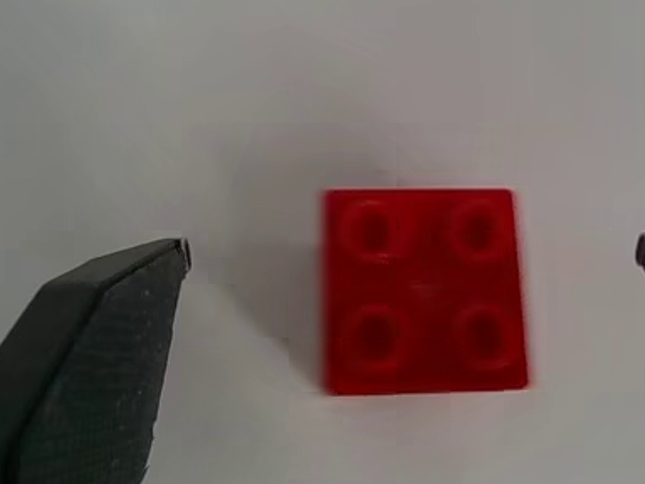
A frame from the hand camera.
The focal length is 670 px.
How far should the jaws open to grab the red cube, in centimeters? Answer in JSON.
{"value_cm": 3.1}

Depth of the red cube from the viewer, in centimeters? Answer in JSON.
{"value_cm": 10.4}

